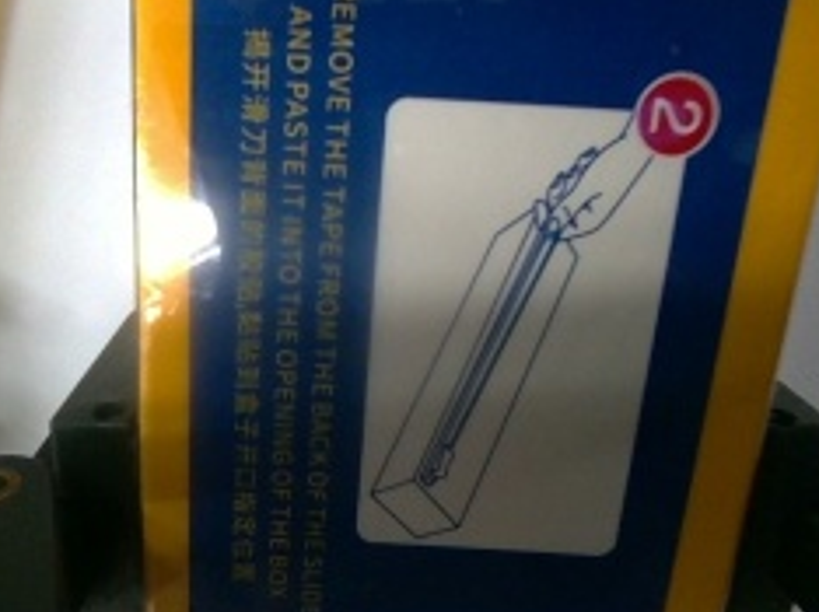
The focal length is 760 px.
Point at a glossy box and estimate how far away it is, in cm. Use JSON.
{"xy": [463, 246], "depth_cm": 6.6}
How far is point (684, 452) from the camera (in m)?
0.070
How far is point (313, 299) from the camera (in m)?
0.068
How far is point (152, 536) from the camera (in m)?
0.074
